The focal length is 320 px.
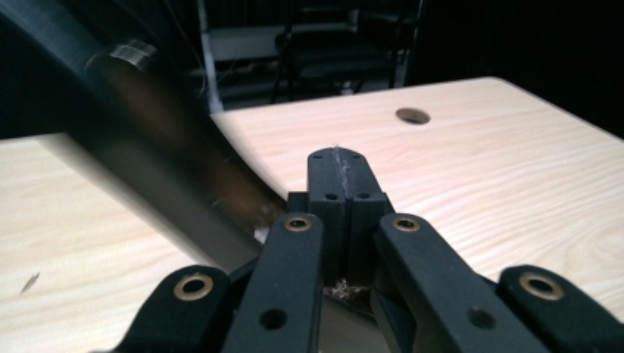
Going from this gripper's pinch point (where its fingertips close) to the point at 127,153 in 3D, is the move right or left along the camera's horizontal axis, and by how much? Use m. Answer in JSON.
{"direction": "left", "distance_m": 0.047}

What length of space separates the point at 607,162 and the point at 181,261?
50.6 centimetres

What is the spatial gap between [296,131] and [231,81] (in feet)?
5.43

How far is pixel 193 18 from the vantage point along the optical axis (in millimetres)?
1669

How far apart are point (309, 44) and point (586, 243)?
1147 mm

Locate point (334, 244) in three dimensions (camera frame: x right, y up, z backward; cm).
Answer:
(0.6, -1.8, -8.5)

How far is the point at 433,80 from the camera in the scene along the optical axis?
1510 millimetres

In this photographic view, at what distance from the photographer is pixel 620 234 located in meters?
0.31

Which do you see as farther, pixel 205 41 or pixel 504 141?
pixel 205 41

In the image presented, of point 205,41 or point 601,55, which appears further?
point 205,41

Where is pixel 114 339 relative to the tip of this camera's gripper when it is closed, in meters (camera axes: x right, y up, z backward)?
(-0.142, -0.106, -0.100)

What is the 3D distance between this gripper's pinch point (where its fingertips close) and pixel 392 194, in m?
0.23

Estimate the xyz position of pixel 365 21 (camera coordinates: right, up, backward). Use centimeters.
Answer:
(25.8, 74.7, -152.8)

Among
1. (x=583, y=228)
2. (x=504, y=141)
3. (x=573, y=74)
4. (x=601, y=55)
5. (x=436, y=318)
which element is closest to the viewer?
(x=436, y=318)

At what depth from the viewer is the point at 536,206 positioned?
0.33m

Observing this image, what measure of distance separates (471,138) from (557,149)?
111mm

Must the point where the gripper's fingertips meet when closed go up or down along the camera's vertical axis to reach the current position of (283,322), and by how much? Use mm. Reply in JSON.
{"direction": "down", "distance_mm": 21}

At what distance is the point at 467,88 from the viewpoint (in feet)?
1.81

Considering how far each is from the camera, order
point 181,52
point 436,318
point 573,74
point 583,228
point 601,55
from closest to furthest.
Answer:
point 436,318 < point 583,228 < point 601,55 < point 573,74 < point 181,52

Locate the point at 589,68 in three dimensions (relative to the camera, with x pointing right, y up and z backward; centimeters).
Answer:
(86.9, 34.0, -99.4)

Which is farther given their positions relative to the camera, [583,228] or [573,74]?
[573,74]

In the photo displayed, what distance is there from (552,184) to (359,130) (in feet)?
0.76

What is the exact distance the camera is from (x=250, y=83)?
1928 millimetres

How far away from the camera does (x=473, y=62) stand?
131.4cm

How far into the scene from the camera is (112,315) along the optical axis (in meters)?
0.22

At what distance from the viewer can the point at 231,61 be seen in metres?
1.79

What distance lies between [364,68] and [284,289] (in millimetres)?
1231
